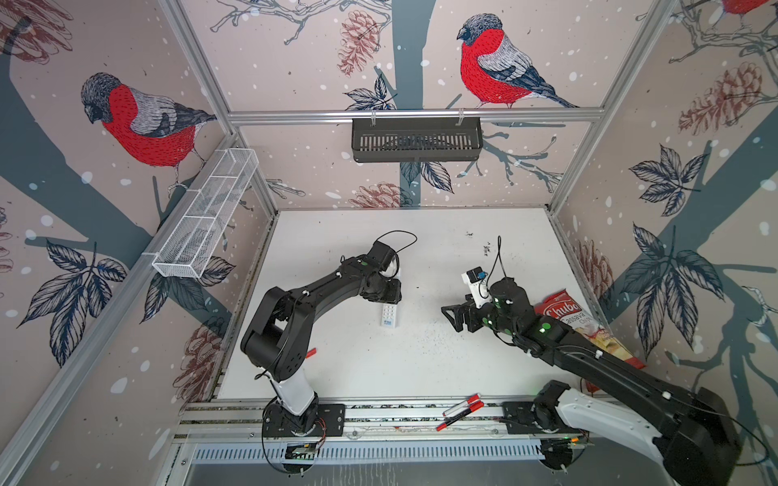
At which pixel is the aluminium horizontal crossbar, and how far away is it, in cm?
(456, 116), 94.4 cm
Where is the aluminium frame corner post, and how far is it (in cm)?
(180, 24), 75.9 cm
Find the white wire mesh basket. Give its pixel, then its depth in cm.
(189, 246), 73.2 cm
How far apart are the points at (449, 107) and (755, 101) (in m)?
0.673
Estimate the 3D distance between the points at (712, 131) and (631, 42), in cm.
37.1
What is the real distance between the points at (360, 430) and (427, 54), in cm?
103.6
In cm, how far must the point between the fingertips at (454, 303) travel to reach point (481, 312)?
11.7
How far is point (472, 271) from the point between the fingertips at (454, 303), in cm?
14.2
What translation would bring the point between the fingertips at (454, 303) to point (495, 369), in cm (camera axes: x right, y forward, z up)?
12.1, 2.7, -19.3
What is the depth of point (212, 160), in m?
0.890
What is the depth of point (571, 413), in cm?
60.2
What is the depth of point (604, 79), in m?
0.887
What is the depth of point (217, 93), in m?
0.899
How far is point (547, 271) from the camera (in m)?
1.046
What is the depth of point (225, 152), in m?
0.920
